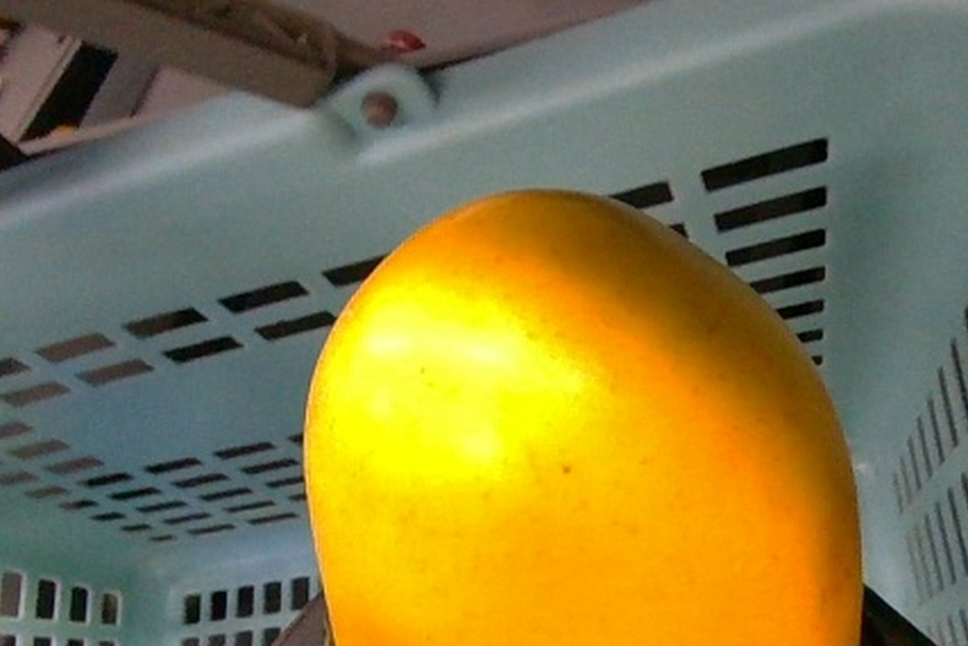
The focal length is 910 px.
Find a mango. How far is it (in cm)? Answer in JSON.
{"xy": [583, 608], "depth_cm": 6.9}
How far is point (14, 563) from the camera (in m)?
0.32
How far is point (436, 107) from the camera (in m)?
0.17
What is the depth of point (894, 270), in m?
0.21
